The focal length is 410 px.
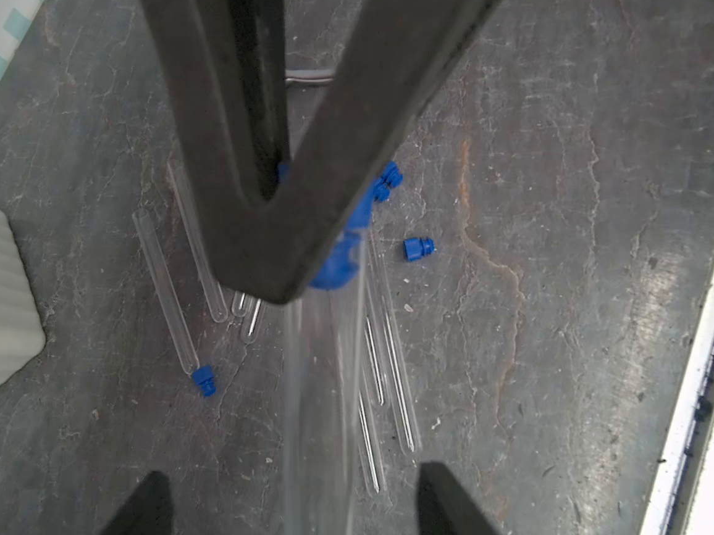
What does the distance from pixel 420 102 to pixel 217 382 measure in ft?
1.01

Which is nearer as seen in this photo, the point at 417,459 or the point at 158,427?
the point at 417,459

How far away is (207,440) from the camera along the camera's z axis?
1.005 feet

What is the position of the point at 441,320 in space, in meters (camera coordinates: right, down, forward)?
(0.056, 0.035, 0.306)

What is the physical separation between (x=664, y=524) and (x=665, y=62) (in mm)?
280

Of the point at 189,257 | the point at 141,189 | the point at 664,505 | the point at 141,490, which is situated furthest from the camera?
the point at 141,189

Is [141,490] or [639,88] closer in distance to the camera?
[141,490]

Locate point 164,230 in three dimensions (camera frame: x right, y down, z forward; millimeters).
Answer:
(-176, -32, 355)

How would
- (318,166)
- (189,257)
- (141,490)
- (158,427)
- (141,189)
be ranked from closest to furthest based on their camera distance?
1. (318,166)
2. (141,490)
3. (158,427)
4. (189,257)
5. (141,189)

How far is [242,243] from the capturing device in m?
0.06

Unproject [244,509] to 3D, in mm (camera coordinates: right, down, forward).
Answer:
(-82, 164, 292)

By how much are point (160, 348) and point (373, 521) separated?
205mm

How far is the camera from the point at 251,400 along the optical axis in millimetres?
309

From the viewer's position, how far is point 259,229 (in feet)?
0.20

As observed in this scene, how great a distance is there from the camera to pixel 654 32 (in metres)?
0.33

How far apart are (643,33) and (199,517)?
0.46 m

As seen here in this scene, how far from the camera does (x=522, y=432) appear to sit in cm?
28.3

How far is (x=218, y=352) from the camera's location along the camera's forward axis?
1.055ft

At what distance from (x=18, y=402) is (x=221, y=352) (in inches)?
8.22

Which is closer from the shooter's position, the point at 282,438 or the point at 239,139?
the point at 239,139

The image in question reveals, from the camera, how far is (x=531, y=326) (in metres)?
0.30

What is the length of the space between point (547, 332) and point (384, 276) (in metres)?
0.11

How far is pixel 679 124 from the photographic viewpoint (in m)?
0.32
